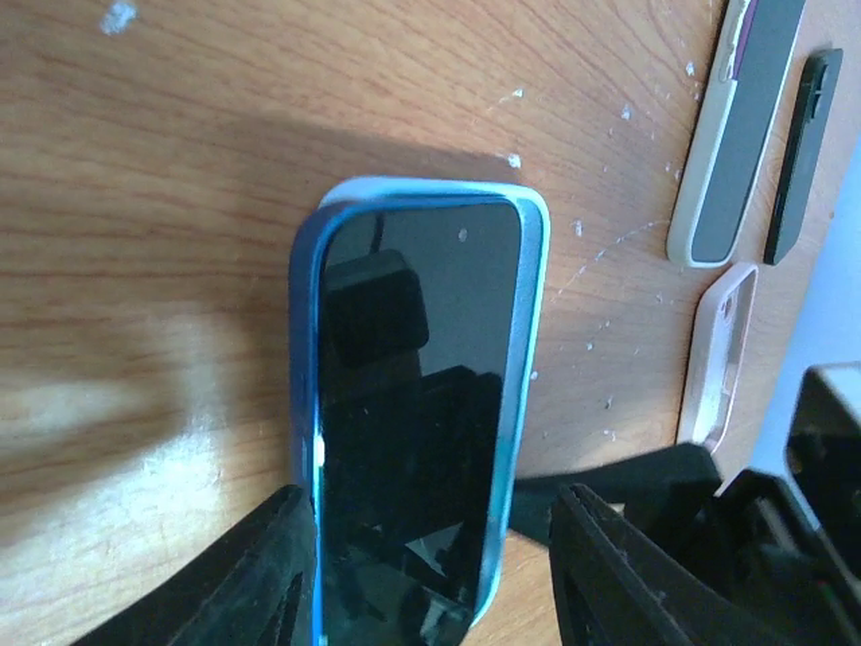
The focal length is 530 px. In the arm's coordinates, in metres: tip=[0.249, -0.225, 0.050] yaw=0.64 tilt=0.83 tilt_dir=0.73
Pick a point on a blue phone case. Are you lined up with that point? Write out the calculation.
Blue phone case: at (306, 405)
Spot straight below the gripper: (321, 444)
Gap right in the image ~ -0.001 m
Gap up in the image ~ 0.010 m
Image right, in the arm's axes = (cos(yaw), sin(yaw)) = (cos(0.64), sin(0.64)) = (0.802, 0.597)
Image up, in the arm's axes = (-sin(yaw), cos(yaw)) = (-0.597, 0.802)
Move = gap right * image right + gap up * image up = -0.001 * (0.802, 0.597) + 0.010 * (-0.597, 0.802) = (-0.007, 0.007) m
Target = tip + move = (0.249, -0.225) + (-0.007, 0.007) = (0.242, -0.218) m
Distance to move = sqrt((-0.007)**2 + 0.007**2) = 0.010 m
Lined up (within 0.02 m)? 0.010 < 0.02, so yes
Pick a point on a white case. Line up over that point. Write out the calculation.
White case: at (689, 245)
Spot straight below the gripper: (321, 444)
Gap right in the image ~ 0.203 m
Gap up in the image ~ 0.012 m
Image right, in the arm's axes = (cos(yaw), sin(yaw)) = (cos(0.64), sin(0.64)) = (0.802, 0.597)
Image up, in the arm's axes = (-sin(yaw), cos(yaw)) = (-0.597, 0.802)
Move = gap right * image right + gap up * image up = 0.203 * (0.802, 0.597) + 0.012 * (-0.597, 0.802) = (0.156, 0.131) m
Target = tip + move = (0.249, -0.225) + (0.156, 0.131) = (0.405, -0.094) m
Distance to move = sqrt(0.156**2 + 0.131**2) = 0.204 m
Lined up before moving (within 0.02 m)? 0.204 >= 0.02, so no
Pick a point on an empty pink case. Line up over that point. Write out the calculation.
Empty pink case: at (700, 365)
Spot straight below the gripper: (321, 444)
Gap right in the image ~ 0.274 m
Gap up in the image ~ -0.076 m (measured in the arm's xy plane; from this camera angle, the point appears above the landing spot)
Image right, in the arm's axes = (cos(yaw), sin(yaw)) = (cos(0.64), sin(0.64)) = (0.802, 0.597)
Image up, in the arm's axes = (-sin(yaw), cos(yaw)) = (-0.597, 0.802)
Move = gap right * image right + gap up * image up = 0.274 * (0.802, 0.597) + (-0.076) * (-0.597, 0.802) = (0.265, 0.103) m
Target = tip + move = (0.249, -0.225) + (0.265, 0.103) = (0.514, -0.122) m
Distance to move = sqrt(0.265**2 + 0.103**2) = 0.284 m
Lined up before moving (within 0.02 m)? 0.284 >= 0.02, so no
